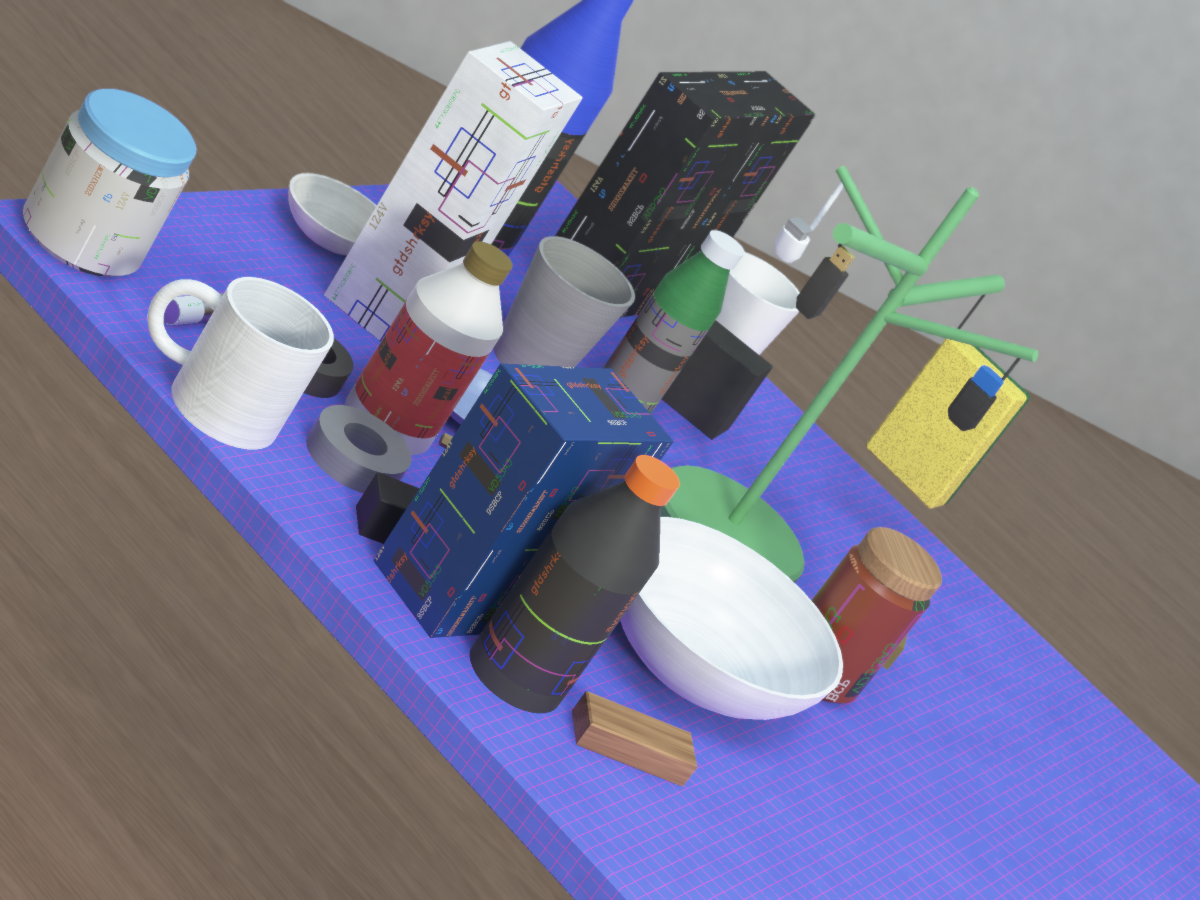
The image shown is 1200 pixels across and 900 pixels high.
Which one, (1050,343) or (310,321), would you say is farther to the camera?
(1050,343)

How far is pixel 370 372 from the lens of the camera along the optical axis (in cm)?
164.9

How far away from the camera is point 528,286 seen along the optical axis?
181.4cm

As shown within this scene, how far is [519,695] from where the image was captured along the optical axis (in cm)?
149.0

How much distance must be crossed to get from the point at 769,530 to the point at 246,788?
110.7cm

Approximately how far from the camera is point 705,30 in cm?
464.9

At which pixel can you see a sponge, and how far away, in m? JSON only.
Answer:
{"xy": [929, 433], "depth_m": 1.876}

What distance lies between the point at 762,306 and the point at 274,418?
530 millimetres

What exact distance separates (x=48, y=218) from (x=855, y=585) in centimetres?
58.5

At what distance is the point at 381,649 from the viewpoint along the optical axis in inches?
58.38

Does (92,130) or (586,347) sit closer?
(92,130)

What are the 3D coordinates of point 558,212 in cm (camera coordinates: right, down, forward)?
(-3.6, -20.4, 212.4)

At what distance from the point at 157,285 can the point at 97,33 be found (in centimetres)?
252.2

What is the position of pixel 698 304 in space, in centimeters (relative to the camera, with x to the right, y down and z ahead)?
(7.3, -10.7, 182.4)

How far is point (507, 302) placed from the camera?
6.333ft

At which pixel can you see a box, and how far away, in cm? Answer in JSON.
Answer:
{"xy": [685, 171], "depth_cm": 190.7}

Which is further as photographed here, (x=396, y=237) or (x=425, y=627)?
(x=396, y=237)

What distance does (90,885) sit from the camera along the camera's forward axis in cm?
250.4

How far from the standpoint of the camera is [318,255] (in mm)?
1821
